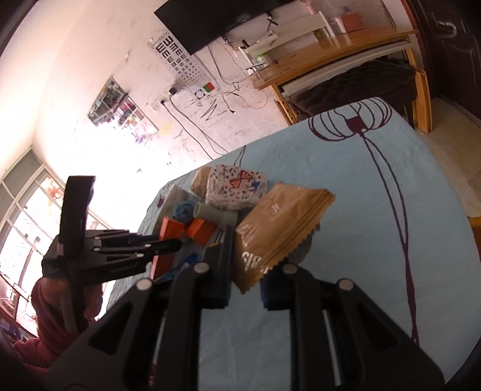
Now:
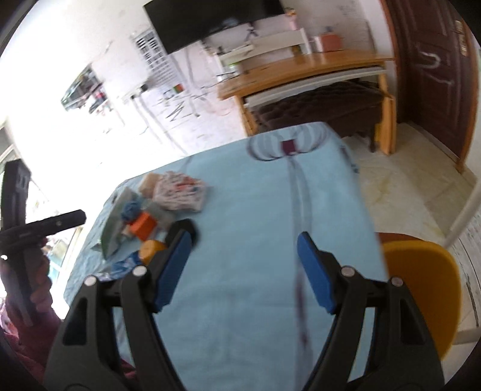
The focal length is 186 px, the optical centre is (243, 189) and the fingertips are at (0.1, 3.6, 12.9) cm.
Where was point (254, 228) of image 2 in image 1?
[347, 215]
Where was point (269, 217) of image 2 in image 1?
[362, 202]
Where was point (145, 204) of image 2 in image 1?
[200, 204]
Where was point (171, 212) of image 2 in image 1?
[231, 212]
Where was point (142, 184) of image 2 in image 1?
[195, 181]
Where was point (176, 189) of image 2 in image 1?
[231, 185]
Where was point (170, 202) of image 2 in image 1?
[226, 201]
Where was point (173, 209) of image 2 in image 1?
[232, 209]
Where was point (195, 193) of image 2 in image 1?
[256, 188]
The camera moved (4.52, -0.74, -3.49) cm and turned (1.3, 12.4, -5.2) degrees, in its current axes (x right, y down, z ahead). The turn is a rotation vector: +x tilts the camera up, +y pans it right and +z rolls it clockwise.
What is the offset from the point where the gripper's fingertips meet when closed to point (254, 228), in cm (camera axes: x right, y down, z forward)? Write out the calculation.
Match in image 1: (347, 215)
Lens distortion: too large to triangulate
Depth ~ 19.9 cm
Right of the camera = (x - centre x) * depth / focal length = (254 - 243) * 19.9 / 186 = 1.2 cm
Down from the camera = (y - centre y) * depth / focal length = (228 - 189) * 19.9 / 186 = 4.2 cm
Offset = (right, down, depth) - fingertips = (1.2, 4.2, 19.9) - (0.1, 3.6, 12.9) = (1.1, 0.6, 7.0) cm
If I closed now, would that point be between the fingertips? no
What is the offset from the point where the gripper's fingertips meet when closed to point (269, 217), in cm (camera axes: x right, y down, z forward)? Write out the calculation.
Match in image 1: (362, 202)
Lens distortion: too large to triangulate
Depth ~ 20.1 cm
Right of the camera = (x - centre x) * depth / focal length = (269 - 243) * 20.1 / 186 = 2.8 cm
Down from the camera = (y - centre y) * depth / focal length = (217 - 189) * 20.1 / 186 = 3.0 cm
Offset = (right, down, depth) - fingertips = (2.8, 3.0, 20.1) - (0.1, 3.6, 12.9) = (2.7, -0.6, 7.2) cm
If I closed now, would that point be between the fingertips? no
